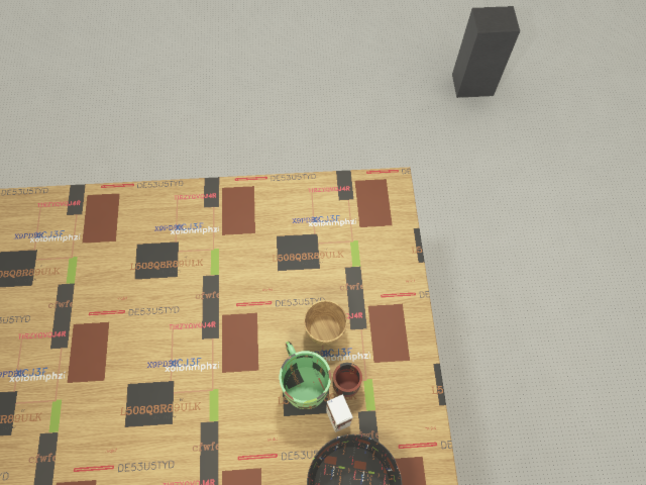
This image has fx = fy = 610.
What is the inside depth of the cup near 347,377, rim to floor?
4.0cm
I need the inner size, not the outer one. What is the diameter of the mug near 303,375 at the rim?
7.9cm
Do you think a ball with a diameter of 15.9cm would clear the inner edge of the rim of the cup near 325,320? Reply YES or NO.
NO
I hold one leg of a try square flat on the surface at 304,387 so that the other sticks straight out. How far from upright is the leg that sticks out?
0 degrees
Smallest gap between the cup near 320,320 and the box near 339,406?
9.9cm
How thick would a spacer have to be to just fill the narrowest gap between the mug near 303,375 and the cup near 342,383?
0.6cm
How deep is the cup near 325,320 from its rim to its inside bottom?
5.5cm
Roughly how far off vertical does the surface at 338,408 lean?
89 degrees
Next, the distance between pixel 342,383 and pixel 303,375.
7.1cm
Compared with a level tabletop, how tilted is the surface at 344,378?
1 degree
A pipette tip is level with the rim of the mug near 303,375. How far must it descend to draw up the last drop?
8.0cm
